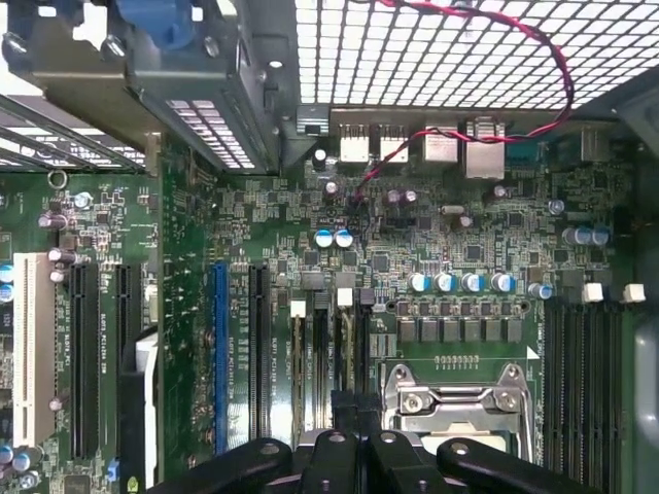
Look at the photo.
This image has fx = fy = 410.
Prompt: Tell me how far into the scene the CPU socket at x=452, y=407 sits, measured from the camera. Measure in cm. A rough figure will do.
Response: 19

Prompt: At what distance from the camera does the point at x=435, y=296 appear? Measure in cm. A rough figure will do.
Response: 20

Prompt: depth of the perforated case wall at x=432, y=53
Measure in cm. A rough figure will do.
Response: 12

Prompt: If you stretched a string from the perforated case wall at x=432, y=53 straight to the CPU socket at x=452, y=407, how long would it be? Measure in cm. A rough figure will do.
Response: 16

Prompt: Looking at this photo, what's the depth of the white latches at x=344, y=298? Measure in cm. A rough figure will do.
Response: 18

Prompt: In this picture, how far from the camera is the point at x=425, y=216? Measure in cm. A rough figure will do.
Response: 20

Prompt: Is the point at x=209, y=464 more distant from the camera than 20 cm? Write 1 for yes and 0 for no.
Response: 0

Prompt: Compute the depth of the point at x=117, y=409 in camera coordinates. Measure in cm. A rough figure will do.
Response: 19

